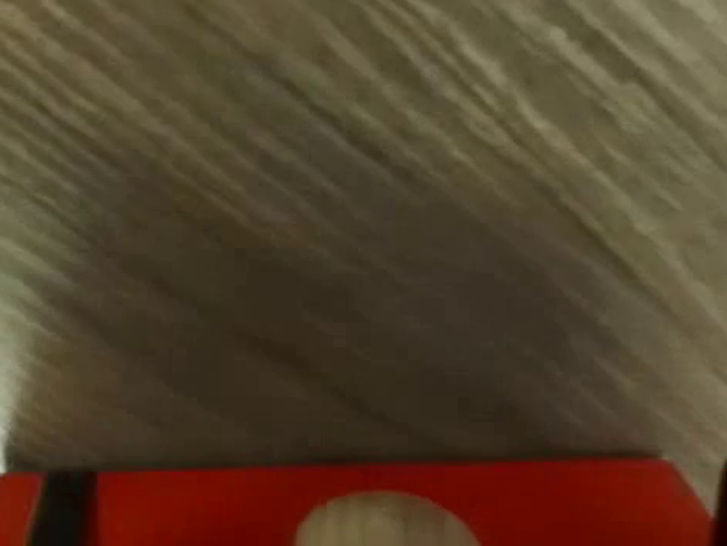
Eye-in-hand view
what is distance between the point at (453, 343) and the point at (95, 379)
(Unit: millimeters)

60

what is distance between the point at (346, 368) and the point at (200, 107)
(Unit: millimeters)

51

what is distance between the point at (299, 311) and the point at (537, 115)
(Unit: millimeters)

47

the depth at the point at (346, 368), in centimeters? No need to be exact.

19

